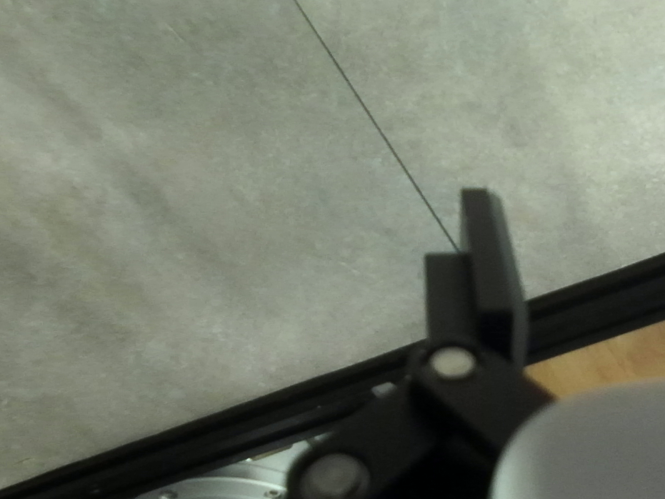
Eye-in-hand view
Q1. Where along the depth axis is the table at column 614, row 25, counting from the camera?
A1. Roughly 24.3cm.

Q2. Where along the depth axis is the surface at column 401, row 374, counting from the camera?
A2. Roughly 34.6cm.

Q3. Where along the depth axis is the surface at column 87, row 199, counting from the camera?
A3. Roughly 30.0cm.

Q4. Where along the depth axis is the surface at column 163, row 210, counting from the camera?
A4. Roughly 30.2cm.

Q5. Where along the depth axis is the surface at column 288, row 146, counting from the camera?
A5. Roughly 28.0cm.

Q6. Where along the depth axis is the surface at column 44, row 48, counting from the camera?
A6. Roughly 26.0cm.

